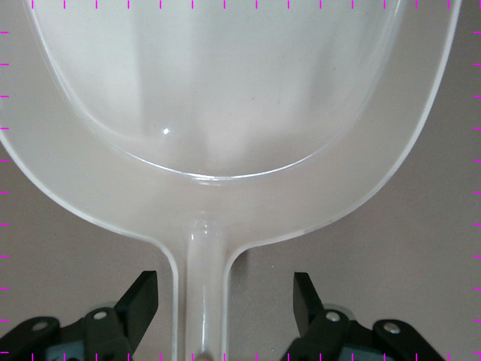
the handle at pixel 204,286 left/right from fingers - 1 cm left
